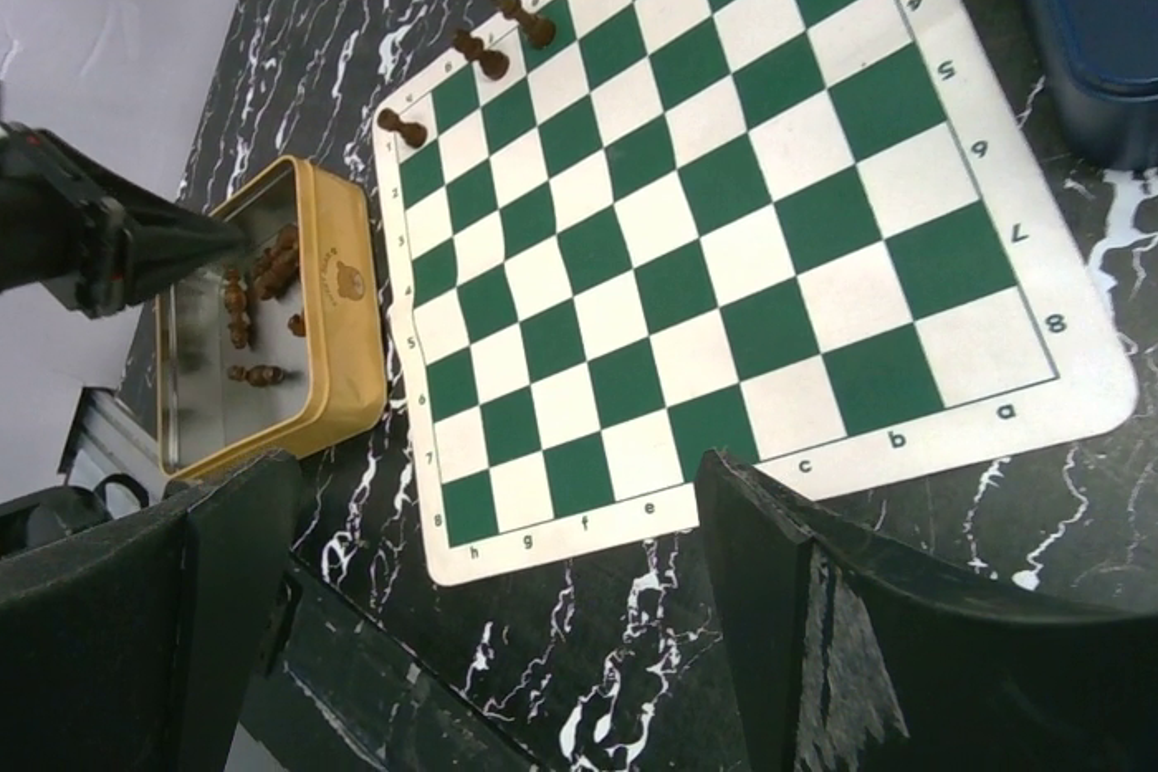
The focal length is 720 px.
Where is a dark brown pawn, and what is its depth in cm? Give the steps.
Position in the image: (468, 45)
Edges: (455, 31), (505, 74)
Apparent size = √((505 − 455)² + (74 − 31)²) = 66 px
Physical size ≈ 3.9 cm
Distance = focal length × physical size ÷ apparent size = 720 × 3.9 ÷ 66 = 42.5 cm
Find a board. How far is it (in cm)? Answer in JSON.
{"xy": [736, 255], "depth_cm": 32.9}
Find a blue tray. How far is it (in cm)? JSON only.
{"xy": [1130, 32], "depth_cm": 25.1}
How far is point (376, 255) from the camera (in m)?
0.484
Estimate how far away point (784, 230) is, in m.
0.317
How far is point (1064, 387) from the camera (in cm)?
24.9
